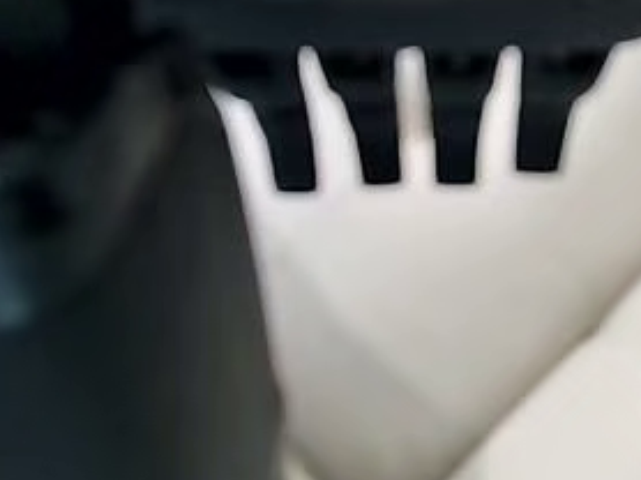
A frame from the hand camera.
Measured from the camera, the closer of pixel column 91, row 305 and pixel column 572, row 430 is pixel column 91, row 305.
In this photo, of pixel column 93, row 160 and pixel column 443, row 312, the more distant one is pixel column 443, row 312.
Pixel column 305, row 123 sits 0.103 m from the camera.
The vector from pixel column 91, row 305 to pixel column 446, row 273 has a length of 0.347 m.
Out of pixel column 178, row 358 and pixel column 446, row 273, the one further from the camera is pixel column 446, row 273.
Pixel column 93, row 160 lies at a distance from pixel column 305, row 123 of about 0.038 m.
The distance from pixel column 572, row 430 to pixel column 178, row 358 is 0.315 m.
